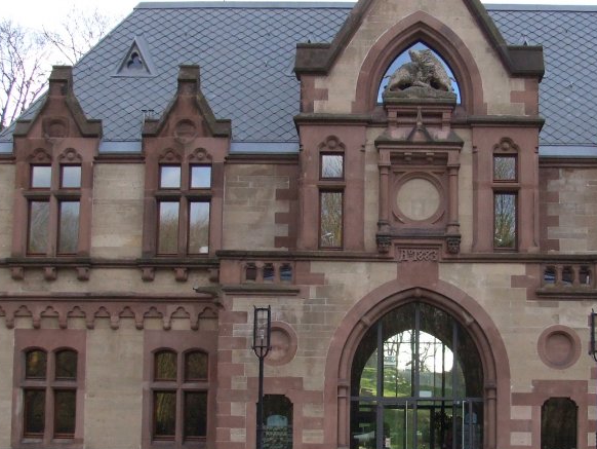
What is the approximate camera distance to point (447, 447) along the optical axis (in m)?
25.4

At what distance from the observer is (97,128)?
2829 centimetres

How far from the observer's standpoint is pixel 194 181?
91.5ft

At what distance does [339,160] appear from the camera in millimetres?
25905

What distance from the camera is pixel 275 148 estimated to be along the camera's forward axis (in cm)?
2775

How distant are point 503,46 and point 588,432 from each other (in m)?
9.24

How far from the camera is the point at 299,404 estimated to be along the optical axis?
2422 cm

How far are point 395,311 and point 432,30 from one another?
673cm

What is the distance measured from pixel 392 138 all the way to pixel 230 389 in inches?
272

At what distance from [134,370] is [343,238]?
251 inches

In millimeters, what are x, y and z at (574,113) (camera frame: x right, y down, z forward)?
(7388, -2975, 28765)

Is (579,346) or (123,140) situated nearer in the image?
(579,346)

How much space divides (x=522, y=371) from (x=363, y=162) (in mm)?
6104

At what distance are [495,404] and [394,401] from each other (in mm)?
2611

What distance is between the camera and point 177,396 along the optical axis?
27007 mm

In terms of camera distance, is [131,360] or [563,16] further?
[563,16]

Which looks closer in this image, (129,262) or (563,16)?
(129,262)

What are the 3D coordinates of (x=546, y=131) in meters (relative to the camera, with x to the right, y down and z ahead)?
(6.49, -2.46, 28.23)

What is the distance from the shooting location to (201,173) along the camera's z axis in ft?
91.5

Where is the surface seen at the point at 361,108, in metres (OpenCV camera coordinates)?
(1.51, -2.72, 25.85)

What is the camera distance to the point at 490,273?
80.5ft
